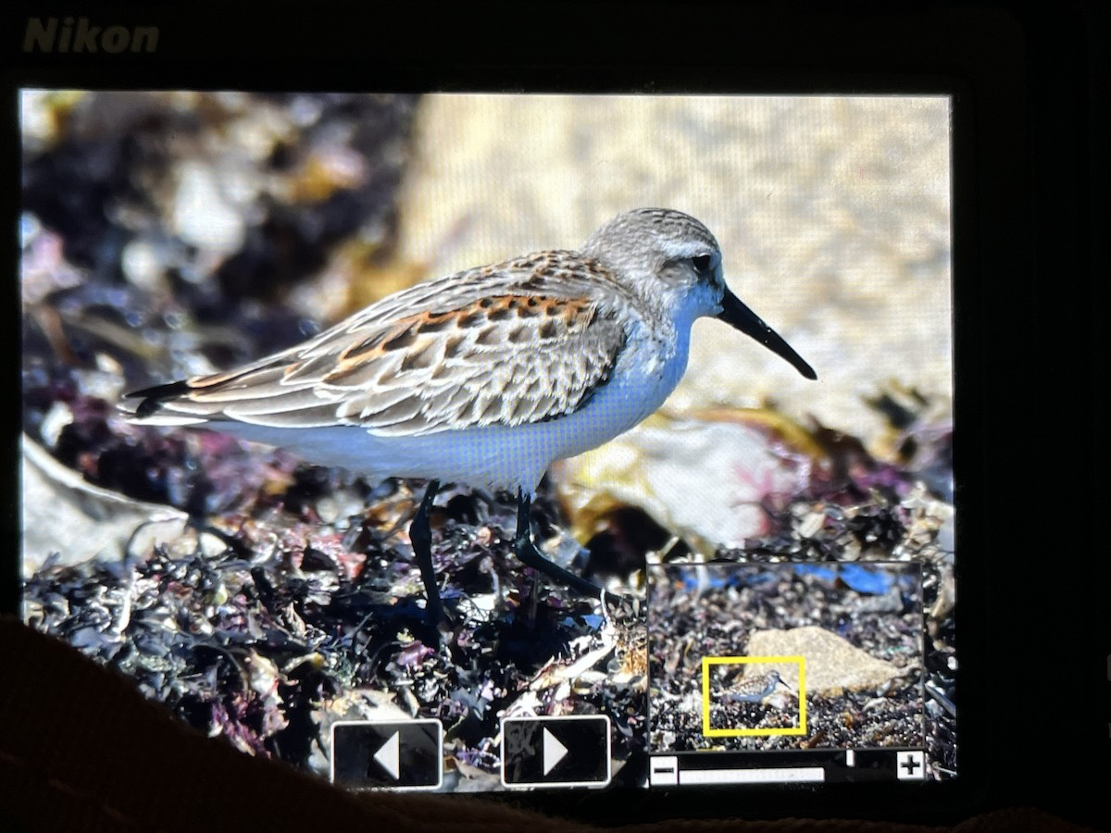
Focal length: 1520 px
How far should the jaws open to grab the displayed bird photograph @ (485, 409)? Around 0.064 metres
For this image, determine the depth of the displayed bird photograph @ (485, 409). Around 0.107 metres
